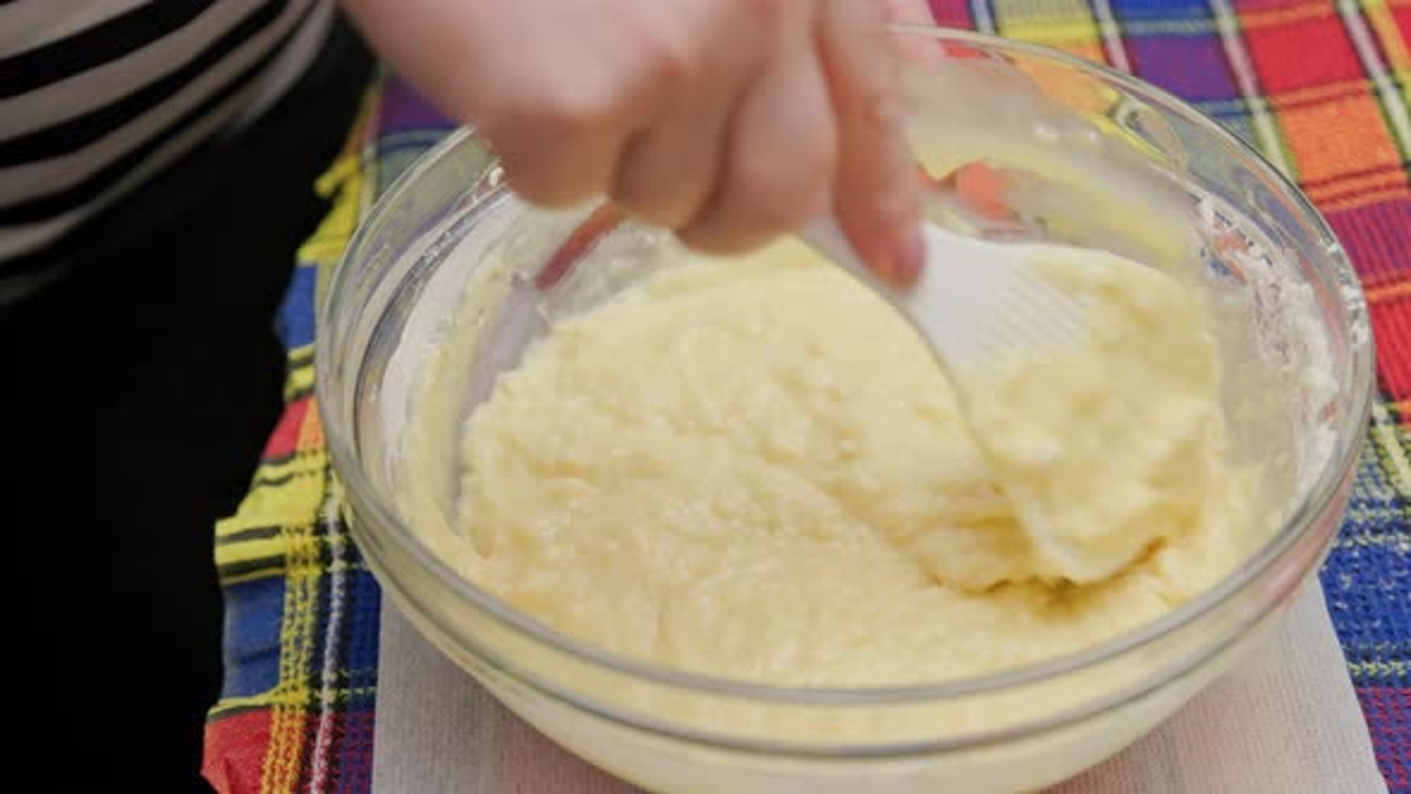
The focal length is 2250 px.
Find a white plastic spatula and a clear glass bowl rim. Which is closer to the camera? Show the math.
White plastic spatula: pixel (984, 331), depth ≈ 52.6 cm
Clear glass bowl rim: pixel (902, 692), depth ≈ 45.9 cm
Depths: 45.9 < 52.6
Closer to the camera: clear glass bowl rim
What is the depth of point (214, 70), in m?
0.684
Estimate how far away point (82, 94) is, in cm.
65.1
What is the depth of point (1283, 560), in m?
0.486
